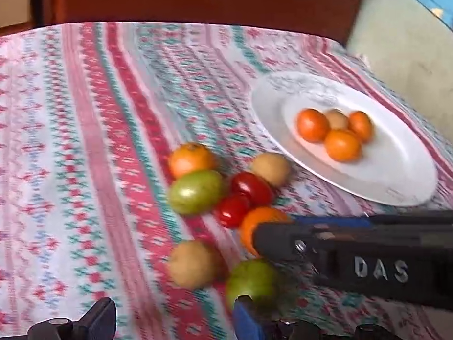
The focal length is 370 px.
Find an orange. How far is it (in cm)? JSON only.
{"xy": [192, 156], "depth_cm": 24.6}
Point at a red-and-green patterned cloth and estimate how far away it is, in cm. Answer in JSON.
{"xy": [24, 207], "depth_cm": 22.4}
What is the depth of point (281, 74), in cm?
37.9
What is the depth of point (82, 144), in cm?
26.9
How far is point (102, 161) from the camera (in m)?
0.266
